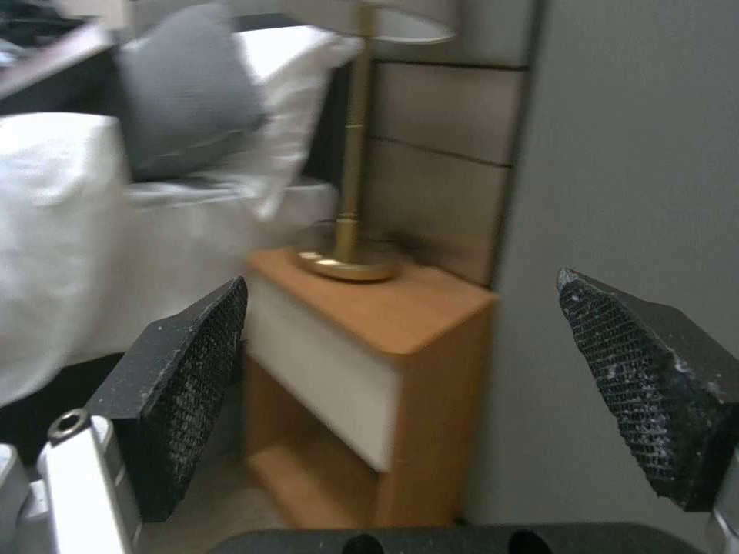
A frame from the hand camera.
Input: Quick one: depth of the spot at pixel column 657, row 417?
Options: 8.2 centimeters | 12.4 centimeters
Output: 8.2 centimeters
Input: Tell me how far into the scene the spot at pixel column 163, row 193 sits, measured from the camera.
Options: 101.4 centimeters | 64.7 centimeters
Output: 64.7 centimeters
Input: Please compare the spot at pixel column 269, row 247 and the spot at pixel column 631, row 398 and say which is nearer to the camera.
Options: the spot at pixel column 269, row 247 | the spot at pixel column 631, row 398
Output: the spot at pixel column 631, row 398
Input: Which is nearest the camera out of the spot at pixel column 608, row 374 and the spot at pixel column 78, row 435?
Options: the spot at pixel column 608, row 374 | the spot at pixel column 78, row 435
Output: the spot at pixel column 78, row 435
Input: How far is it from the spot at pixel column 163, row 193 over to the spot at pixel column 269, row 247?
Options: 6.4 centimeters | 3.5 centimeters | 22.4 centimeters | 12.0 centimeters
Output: 22.4 centimeters
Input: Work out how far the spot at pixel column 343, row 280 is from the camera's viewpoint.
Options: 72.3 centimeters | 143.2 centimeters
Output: 72.3 centimeters
